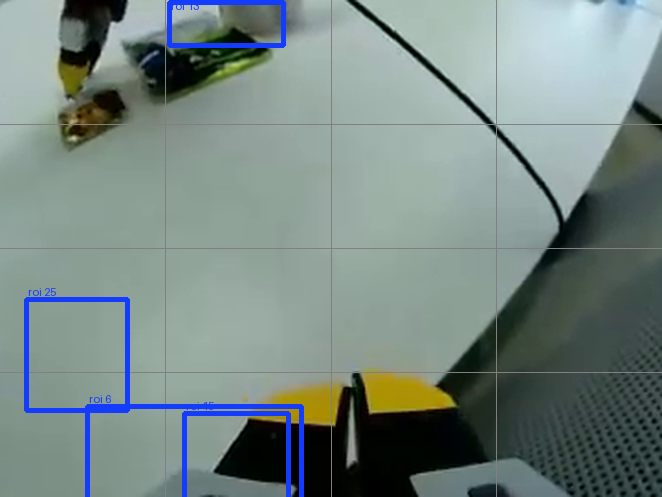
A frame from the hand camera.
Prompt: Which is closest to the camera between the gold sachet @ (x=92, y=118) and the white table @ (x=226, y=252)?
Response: white table

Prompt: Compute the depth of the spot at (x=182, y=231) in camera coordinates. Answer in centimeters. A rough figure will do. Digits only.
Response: 22

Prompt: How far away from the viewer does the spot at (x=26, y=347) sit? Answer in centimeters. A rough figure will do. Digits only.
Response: 17

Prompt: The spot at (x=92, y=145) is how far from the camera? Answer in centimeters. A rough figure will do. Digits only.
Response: 26

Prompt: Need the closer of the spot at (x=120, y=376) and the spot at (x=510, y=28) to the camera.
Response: spot at (x=120, y=376)

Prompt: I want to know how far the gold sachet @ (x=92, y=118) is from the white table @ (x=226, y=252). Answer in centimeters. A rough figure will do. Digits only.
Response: 19

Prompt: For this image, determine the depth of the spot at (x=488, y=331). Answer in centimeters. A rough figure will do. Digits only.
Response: 19

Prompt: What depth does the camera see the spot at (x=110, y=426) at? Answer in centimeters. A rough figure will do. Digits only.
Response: 15

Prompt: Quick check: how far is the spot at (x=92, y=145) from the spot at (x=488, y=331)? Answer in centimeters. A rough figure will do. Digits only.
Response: 30

